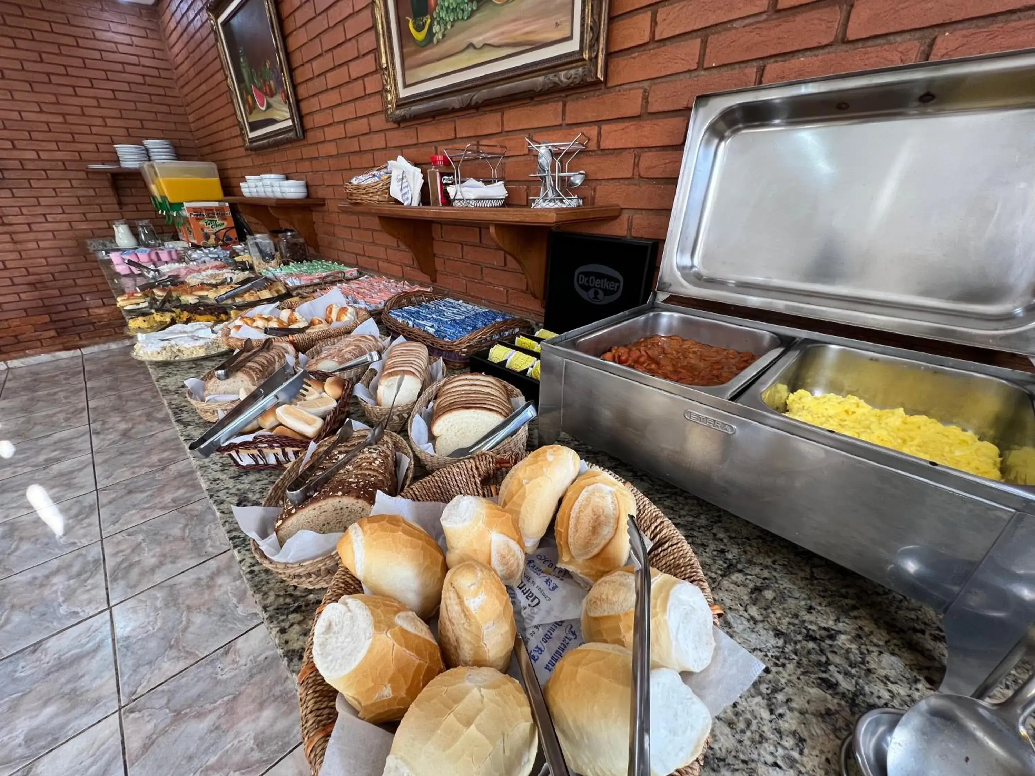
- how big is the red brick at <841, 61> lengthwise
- It's 0.213 meters long.
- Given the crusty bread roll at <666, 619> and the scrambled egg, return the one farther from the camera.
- The scrambled egg lies farther out.
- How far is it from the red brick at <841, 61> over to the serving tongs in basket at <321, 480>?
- Straight line: 0.874 meters.
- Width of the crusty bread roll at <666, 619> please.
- About 0.073 meters across.
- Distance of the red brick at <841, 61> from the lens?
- I'd say 0.663 meters.
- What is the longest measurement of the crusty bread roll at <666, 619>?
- That's around 0.109 meters.
